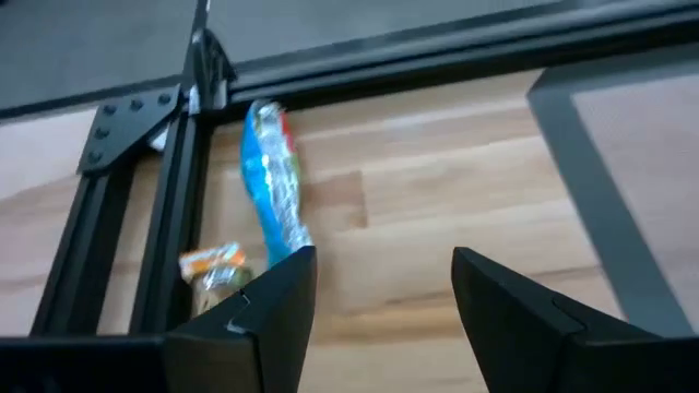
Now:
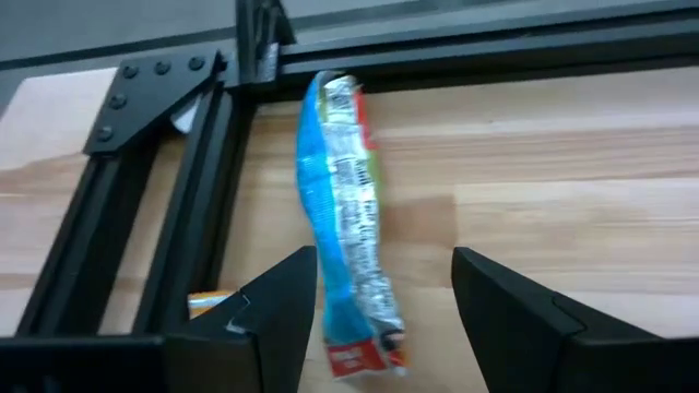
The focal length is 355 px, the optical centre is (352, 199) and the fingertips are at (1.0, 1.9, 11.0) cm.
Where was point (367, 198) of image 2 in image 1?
[291, 181]
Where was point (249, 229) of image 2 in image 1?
[216, 211]
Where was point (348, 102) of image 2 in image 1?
[276, 120]
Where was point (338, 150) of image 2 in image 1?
[270, 153]
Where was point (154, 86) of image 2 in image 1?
[131, 119]
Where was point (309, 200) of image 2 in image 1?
[252, 187]
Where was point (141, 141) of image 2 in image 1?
[125, 159]
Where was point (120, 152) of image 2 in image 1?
[109, 169]
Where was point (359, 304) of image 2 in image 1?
[287, 244]
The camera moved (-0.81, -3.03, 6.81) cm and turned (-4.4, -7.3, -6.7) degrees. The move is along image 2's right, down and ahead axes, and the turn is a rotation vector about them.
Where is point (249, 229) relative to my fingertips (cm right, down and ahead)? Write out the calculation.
Match in image 1: (216, 211)
Lens distortion: small
With the camera's turn undone = (216, 211) rotated by (4.4, 7.3, 6.7) degrees = (267, 171)
Disparity in y = 171 − 229 = -58 px
Pixels from centre = 171 − 199 = -28 px
Depth = (focal length × move down − pixels from centre × move ahead) ÷ disparity = (355 × (-3.03) − (-28) × 6.81) ÷ (-58) = (-1075.65 − (-190.68)) ÷ (-58) = -884.97 ÷ (-58) = 15.3 cm
Right of the camera = (x − centre x) × depth ÷ focal length = (249 − 352) × 15.3 ÷ 355 = -4.4 cm
Down from the camera = (y − centre y) × depth ÷ focal length = (229 − 199) × 15.3 ÷ 355 = 1.3 cm
From the fingertips = (right, down, depth) − fingertips = (-4.4, 1.3, 15.3) − (1.0, 1.9, 11.0) = (-5.4, -0.6, 4.3) cm
Between the fingers? no
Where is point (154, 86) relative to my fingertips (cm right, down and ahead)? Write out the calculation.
Match in image 1: (131, 119)
Lens distortion: small
With the camera's turn undone = (131, 119) rotated by (4.4, 7.3, 6.7) degrees = (197, 74)
Disparity in x = 197 − 154 = 43 px
Pixels from centre = 197 − 352 = -155 px
Depth = (focal length × move right − pixels from centre × move ahead) ÷ disparity = (355 × (-0.81) − (-155) × 6.81) ÷ 43 = (-287.55 − (-1055.55)) ÷ 43 = 768 ÷ 43 = 17.9 cm
Right of the camera ≈ -10.1 cm
Down from the camera ≈ -5.8 cm
From the fingertips = (right, down, depth) − fingertips = (-10.1, -5.8, 17.9) − (1.0, 1.9, 11.0) = (-11.1, -7.7, 6.9) cm
Between the fingers? no
